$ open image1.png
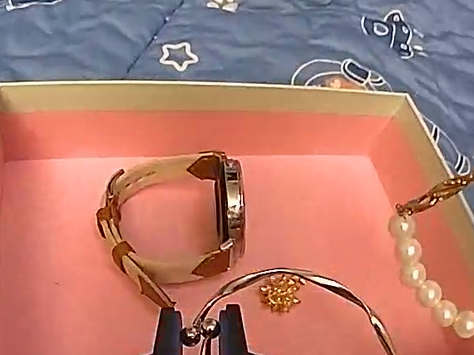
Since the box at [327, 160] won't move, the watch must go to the right in the image to meet it.
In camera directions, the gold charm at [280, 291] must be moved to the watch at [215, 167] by 0.028 metres to the left, 0.054 metres up and 0.006 metres forward.
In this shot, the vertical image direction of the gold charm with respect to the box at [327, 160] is down.
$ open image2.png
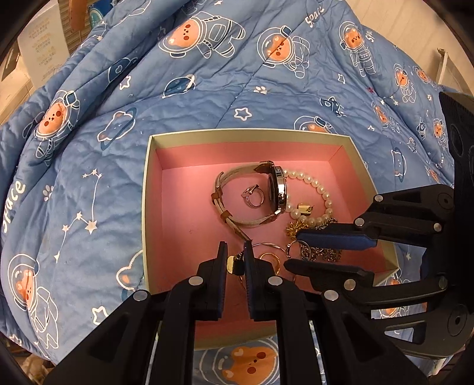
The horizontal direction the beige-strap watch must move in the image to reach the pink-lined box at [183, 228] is left.
